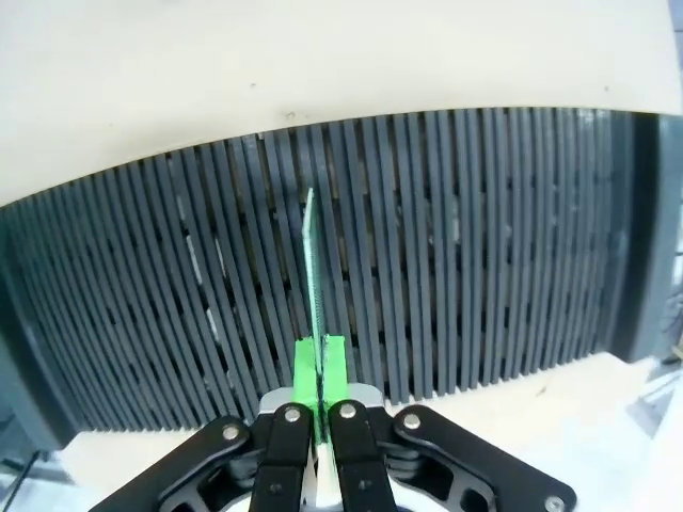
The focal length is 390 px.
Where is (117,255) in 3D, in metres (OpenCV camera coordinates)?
(-0.123, -0.005, 0.188)

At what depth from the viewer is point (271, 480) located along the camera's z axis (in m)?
0.075

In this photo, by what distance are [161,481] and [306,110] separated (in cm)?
18.0

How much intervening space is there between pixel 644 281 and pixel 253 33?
0.286 m

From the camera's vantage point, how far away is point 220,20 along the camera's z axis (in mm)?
171

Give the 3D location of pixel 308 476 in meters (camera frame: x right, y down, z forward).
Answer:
(-0.008, 0.051, 0.082)

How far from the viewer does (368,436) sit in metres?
0.091

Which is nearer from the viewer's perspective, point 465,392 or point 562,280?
point 562,280

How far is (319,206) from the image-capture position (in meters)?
0.193

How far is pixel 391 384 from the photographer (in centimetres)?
23.4

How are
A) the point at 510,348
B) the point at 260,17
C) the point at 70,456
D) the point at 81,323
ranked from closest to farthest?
the point at 260,17 < the point at 81,323 < the point at 510,348 < the point at 70,456

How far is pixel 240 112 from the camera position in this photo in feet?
0.625

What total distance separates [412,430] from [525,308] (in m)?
0.163

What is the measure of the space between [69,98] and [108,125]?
0.035 meters

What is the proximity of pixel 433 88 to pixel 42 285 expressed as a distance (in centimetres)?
26.2

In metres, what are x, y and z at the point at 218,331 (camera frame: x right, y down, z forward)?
(-0.071, 0.038, 0.211)

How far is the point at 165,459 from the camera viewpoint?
3.26 inches

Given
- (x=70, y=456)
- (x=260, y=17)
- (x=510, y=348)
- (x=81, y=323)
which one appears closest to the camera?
(x=260, y=17)

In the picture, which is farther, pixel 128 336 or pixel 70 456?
pixel 70 456

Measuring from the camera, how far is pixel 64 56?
0.538ft

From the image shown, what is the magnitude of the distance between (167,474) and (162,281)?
13.8 cm

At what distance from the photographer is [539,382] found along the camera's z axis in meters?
0.276

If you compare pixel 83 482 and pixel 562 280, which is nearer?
pixel 562 280
